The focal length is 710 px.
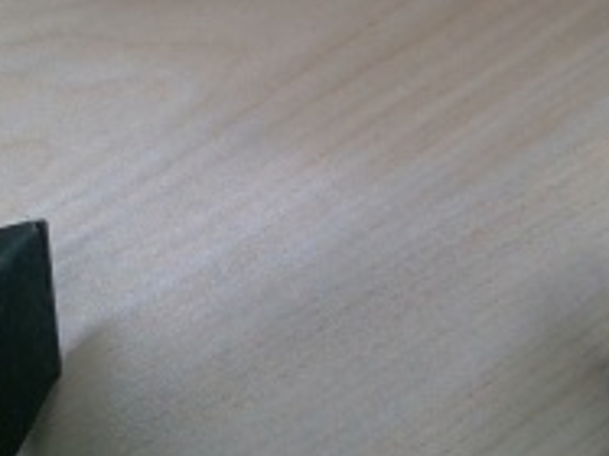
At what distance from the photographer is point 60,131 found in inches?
4.75

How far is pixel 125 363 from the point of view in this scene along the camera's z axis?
0.102 metres

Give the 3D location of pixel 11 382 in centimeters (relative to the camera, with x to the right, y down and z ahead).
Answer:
(-3.3, 1.7, 7.7)

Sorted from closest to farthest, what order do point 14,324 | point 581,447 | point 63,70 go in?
point 14,324 < point 581,447 < point 63,70

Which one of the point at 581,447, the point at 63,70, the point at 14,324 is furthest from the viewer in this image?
the point at 63,70

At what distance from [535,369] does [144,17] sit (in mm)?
93

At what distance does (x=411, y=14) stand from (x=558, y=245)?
5.2 centimetres

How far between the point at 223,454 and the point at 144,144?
2.10 inches

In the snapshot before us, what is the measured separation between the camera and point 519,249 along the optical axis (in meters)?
0.112

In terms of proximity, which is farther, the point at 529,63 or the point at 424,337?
the point at 529,63

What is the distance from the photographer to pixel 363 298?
10.8 centimetres

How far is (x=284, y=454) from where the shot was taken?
0.096 m

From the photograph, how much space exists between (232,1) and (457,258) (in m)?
0.066

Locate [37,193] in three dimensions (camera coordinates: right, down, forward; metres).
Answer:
(-0.044, -0.006, 0.115)

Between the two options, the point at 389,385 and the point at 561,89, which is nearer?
the point at 389,385

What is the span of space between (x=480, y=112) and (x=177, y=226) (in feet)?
0.183

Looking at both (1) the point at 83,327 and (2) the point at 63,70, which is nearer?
(1) the point at 83,327

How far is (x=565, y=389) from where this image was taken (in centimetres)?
10.2

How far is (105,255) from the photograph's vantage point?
0.110m

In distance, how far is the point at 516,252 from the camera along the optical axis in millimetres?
112

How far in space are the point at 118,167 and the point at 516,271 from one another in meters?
0.066

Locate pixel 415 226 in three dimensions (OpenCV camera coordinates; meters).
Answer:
(0.018, 0.000, 0.114)

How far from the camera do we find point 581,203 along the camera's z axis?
0.382 feet
